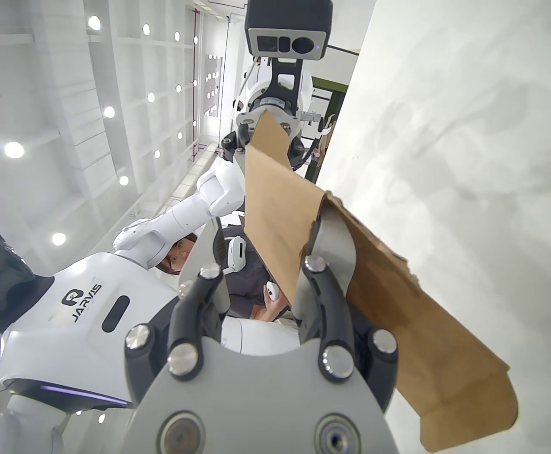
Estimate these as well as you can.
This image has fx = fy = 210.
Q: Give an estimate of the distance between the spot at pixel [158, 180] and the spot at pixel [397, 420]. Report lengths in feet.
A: The distance separating the spot at pixel [158, 180] and the spot at pixel [397, 420] is roughly 21.0 feet.
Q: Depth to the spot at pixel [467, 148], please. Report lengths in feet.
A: Measured from the camera, the spot at pixel [467, 148] is 0.7 feet away.
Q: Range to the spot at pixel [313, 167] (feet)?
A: The image puts the spot at pixel [313, 167] at a depth of 4.3 feet.
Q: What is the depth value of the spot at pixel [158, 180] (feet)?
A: The camera is separated from the spot at pixel [158, 180] by 18.4 feet.
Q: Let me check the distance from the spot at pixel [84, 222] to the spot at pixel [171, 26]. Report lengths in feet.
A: As the crow flies, the spot at pixel [84, 222] to the spot at pixel [171, 26] is 17.0 feet.
